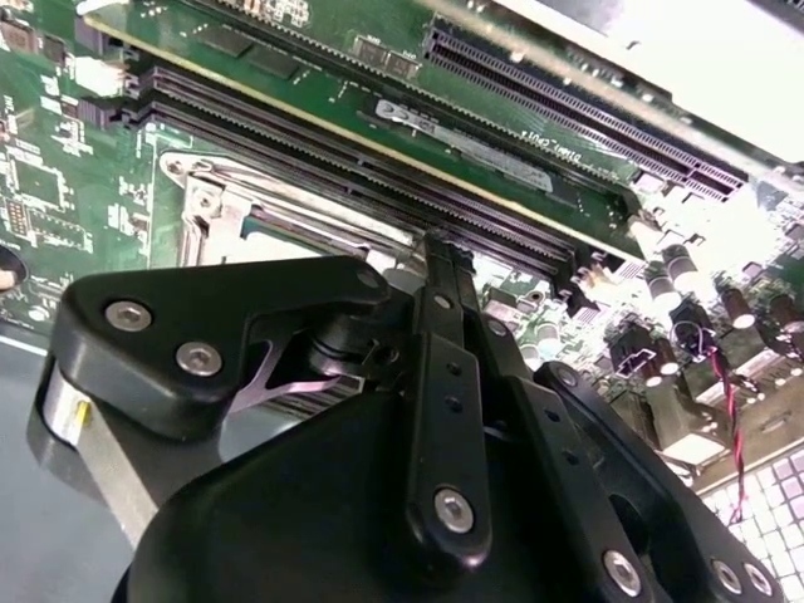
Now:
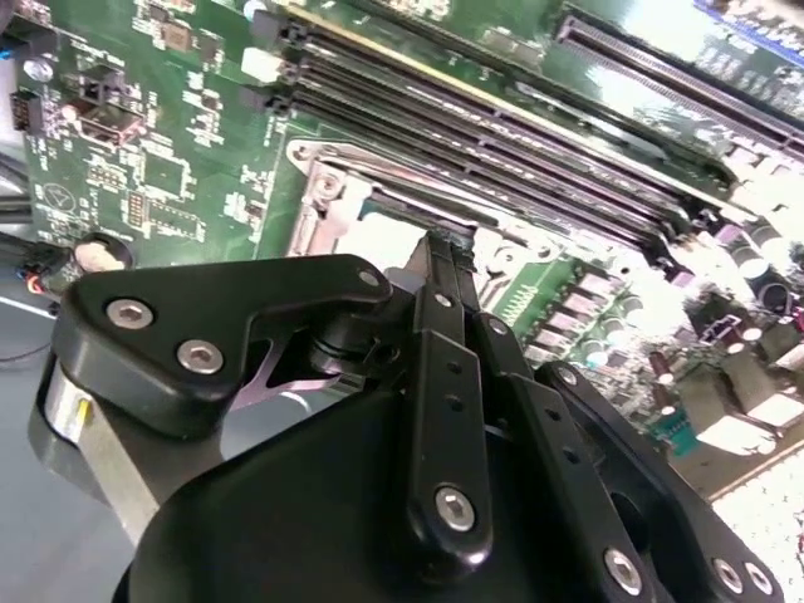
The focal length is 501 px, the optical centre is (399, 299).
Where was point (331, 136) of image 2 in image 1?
[204, 149]
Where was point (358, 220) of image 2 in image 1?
[242, 238]
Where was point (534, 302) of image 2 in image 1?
hidden
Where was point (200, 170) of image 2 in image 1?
[75, 180]
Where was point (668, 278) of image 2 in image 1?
[570, 312]
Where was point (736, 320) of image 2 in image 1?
[652, 355]
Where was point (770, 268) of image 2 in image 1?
[690, 299]
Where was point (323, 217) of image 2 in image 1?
[206, 234]
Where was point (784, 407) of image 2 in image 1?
[700, 447]
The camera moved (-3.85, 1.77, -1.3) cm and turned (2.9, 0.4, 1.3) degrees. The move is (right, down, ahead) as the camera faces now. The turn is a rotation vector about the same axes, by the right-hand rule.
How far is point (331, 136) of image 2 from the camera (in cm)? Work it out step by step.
Same point in image 1: (204, 149)
Lens distortion: small
With the camera's turn undone = (204, 149) rotated by (-2.9, -0.4, -1.3) degrees = (200, 180)
Shift in x = 200 - 331 = -131 px
Pixels from centre = 200 - 399 = -199 px
Depth = (focal length * move right - pixels from centre * move ahead) / shift = (501 * (-3.85) - (-199) * (-1.3)) / (-131) = (-1928.85 - 258.7) / (-131) = -2187.55 / (-131) = 16.7 cm
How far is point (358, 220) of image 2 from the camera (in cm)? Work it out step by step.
Same point in image 1: (242, 238)
Lens distortion: small
With the camera's turn undone = (242, 238) rotated by (-2.9, -0.4, -1.3) degrees = (238, 267)
Shift in x = 238 - 358 = -120 px
Pixels from centre = 238 - 399 = -161 px
Depth = (focal length * move right - pixels from centre * move ahead) / shift = (501 * (-3.85) - (-161) * (-1.3)) / (-120) = (-1928.85 - 209.3) / (-120) = -2138.15 / (-120) = 17.8 cm
